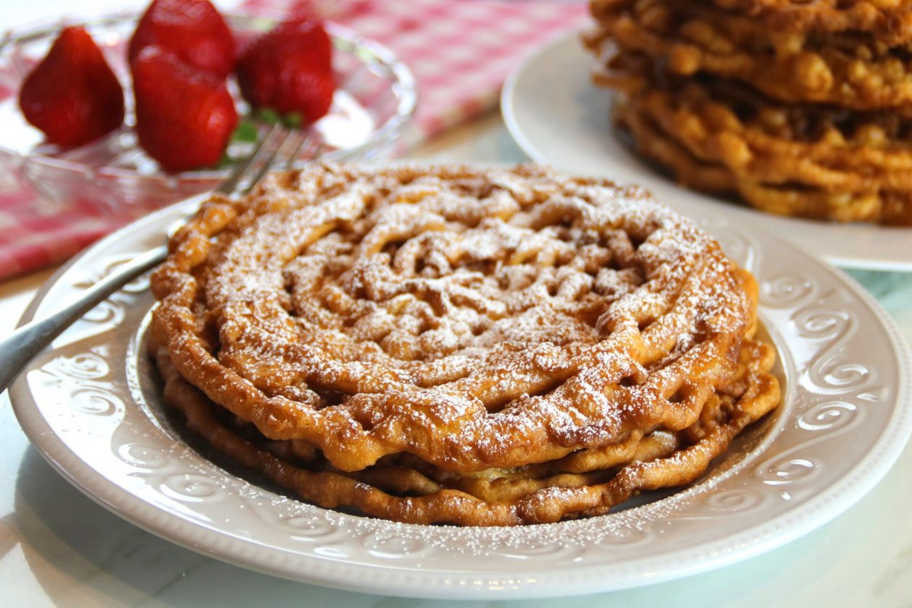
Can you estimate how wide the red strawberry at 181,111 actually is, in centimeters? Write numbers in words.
Four centimetres

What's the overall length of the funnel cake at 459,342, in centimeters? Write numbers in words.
Sixteen centimetres

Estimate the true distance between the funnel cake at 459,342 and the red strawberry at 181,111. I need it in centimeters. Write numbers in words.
Nineteen centimetres

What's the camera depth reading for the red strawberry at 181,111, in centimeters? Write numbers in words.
Fifty-three centimetres

